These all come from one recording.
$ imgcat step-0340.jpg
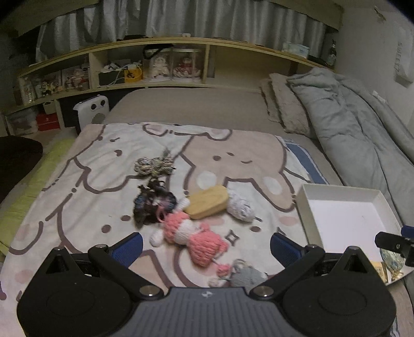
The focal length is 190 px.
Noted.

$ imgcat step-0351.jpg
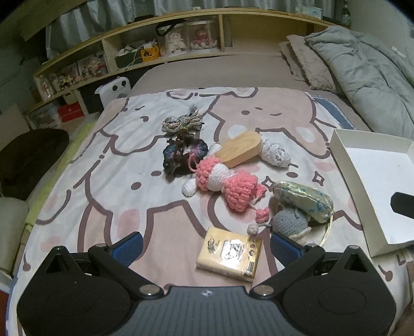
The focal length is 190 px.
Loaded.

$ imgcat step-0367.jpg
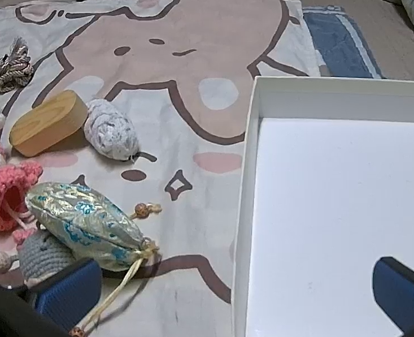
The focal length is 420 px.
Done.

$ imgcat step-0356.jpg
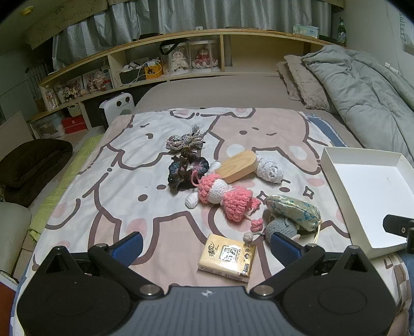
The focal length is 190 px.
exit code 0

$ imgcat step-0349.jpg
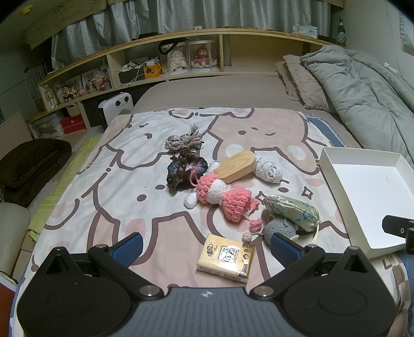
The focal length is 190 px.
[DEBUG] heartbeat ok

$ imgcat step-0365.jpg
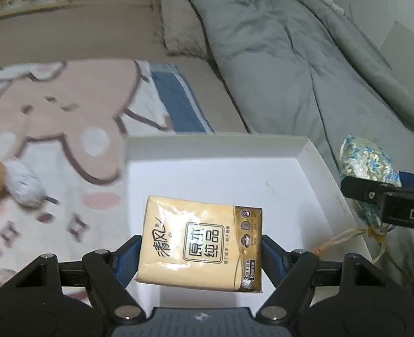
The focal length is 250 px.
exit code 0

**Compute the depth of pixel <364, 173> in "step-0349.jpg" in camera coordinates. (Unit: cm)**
approx. 37.7 centimetres

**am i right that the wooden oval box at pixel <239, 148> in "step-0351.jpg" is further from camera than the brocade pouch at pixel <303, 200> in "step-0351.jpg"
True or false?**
true

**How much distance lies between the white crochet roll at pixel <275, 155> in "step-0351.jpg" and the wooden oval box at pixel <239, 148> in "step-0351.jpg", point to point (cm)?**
approx. 6.8 centimetres

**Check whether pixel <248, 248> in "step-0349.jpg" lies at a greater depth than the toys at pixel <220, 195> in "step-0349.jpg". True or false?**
false

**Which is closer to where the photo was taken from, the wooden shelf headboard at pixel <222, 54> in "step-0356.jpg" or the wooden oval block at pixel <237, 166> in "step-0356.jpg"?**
the wooden oval block

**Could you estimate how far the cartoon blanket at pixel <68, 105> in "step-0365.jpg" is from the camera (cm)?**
approx. 39.2 centimetres

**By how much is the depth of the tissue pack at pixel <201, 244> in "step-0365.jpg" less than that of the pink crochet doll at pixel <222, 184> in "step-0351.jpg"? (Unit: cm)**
16.8 centimetres

